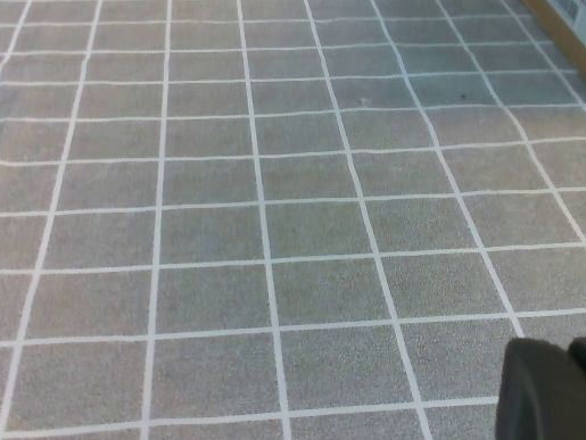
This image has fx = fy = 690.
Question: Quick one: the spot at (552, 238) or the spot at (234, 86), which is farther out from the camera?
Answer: spot at (234, 86)

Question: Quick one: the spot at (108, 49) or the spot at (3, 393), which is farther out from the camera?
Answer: spot at (108, 49)

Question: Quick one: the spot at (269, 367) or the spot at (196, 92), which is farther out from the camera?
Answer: spot at (196, 92)

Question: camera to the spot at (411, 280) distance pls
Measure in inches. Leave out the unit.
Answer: 11.5

